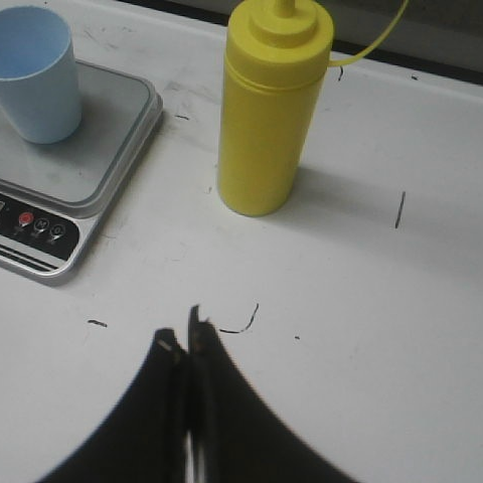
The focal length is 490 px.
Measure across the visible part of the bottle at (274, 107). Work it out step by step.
True size ≈ 5.7 cm
Opposite edges: (223, 102), (313, 111)
Size in pixels = sqrt((313 - 223)^2 + (111 - 102)^2) = 90 px
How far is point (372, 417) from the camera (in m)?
0.34
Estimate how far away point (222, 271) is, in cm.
39.1
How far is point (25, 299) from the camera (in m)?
0.38
